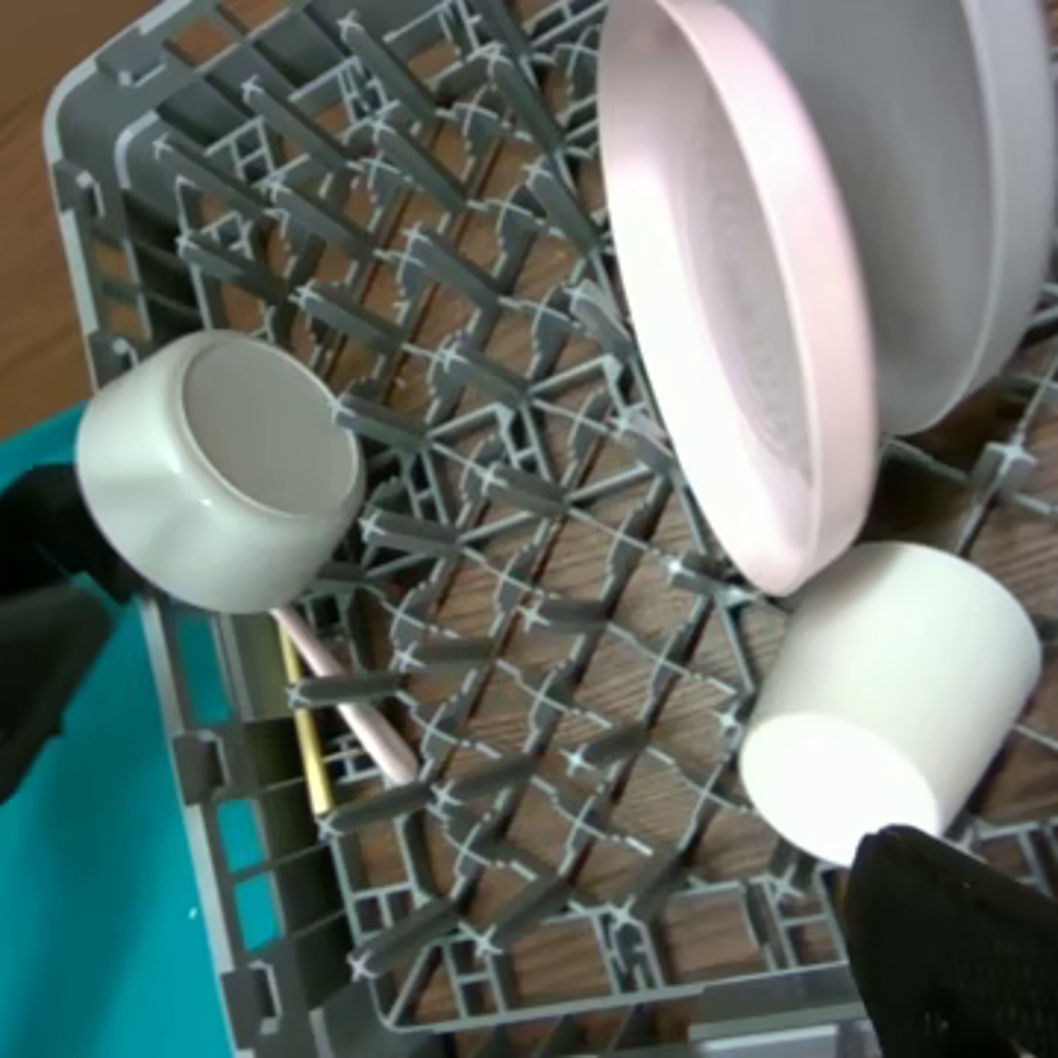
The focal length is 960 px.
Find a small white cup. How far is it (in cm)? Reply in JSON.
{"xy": [909, 665], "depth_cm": 27.5}
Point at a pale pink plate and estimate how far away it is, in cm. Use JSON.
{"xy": [739, 260], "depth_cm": 34.1}
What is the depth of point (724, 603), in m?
0.38
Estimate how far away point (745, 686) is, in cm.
37.7
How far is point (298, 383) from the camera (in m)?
0.41
